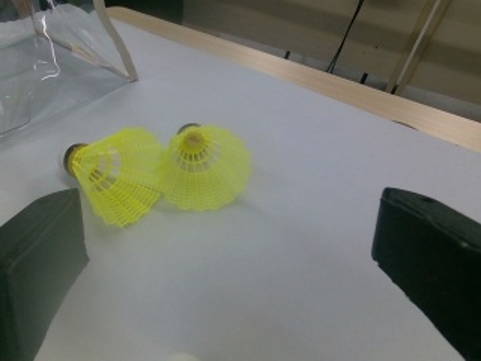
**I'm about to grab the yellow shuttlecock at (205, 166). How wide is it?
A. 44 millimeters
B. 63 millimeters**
B

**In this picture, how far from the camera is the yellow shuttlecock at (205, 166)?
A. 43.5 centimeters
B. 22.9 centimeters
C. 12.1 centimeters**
B

